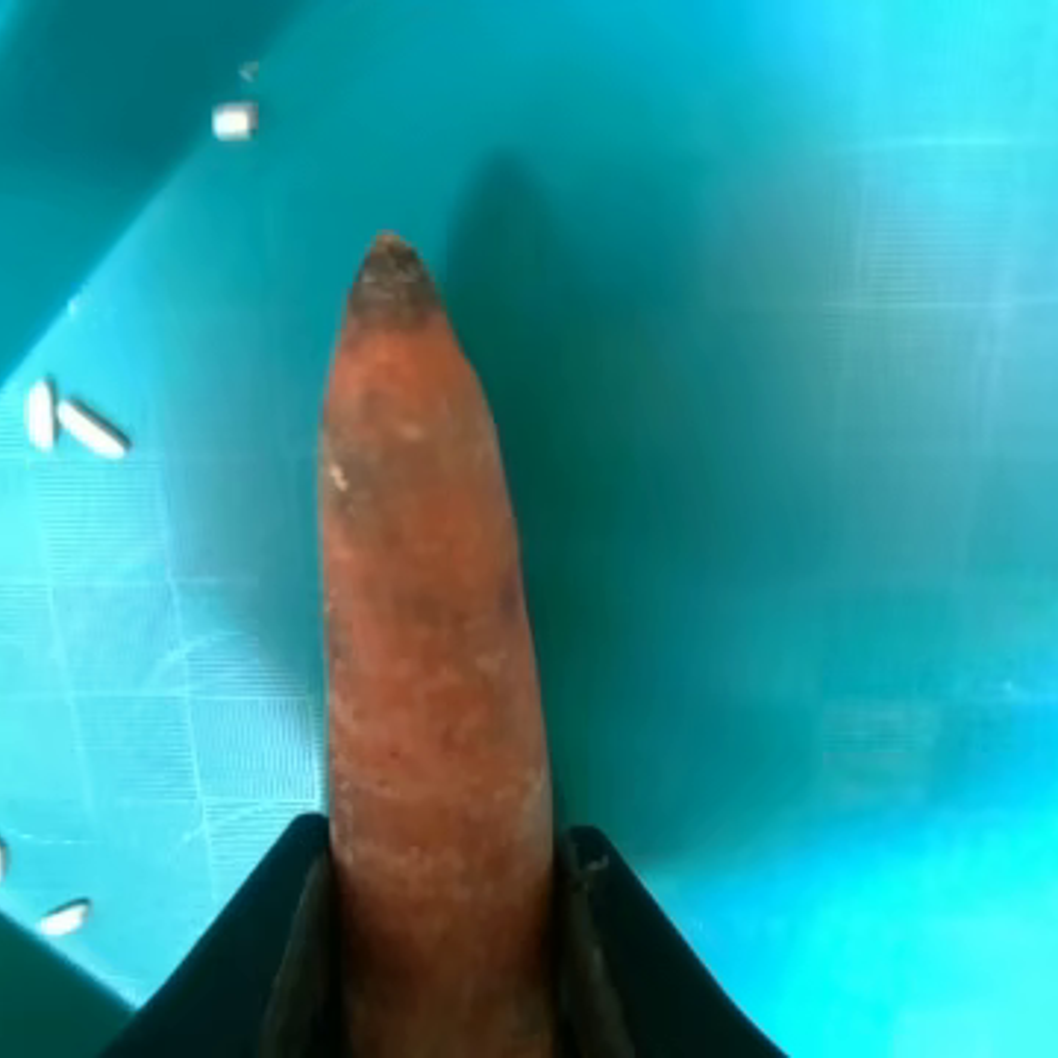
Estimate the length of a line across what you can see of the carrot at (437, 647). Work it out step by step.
Real size ~ 1.7 cm
Edges: (327, 651), (530, 644)
Size in pixels = sqrt((530 - 327)**2 + (651 - 644)**2) = 203 px
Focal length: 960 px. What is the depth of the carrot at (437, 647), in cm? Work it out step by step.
Distance = focal length * real size / size in pixels = 960 * 1.7 / 203 = 8.0 cm
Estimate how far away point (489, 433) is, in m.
0.078
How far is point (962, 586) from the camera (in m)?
0.089
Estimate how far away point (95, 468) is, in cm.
9.1
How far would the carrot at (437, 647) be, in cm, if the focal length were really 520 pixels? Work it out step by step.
Distance = focal length * real size / size in pixels = 520 * 1.7 / 203 = 4.4 cm
